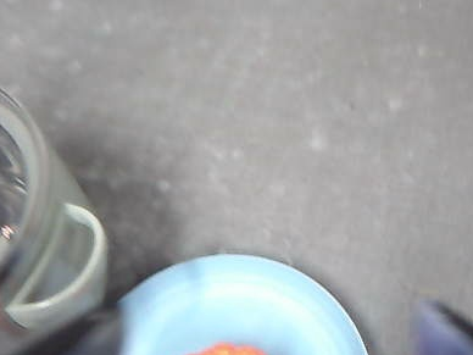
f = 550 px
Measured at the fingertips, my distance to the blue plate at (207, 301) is twenty-nine centimetres.
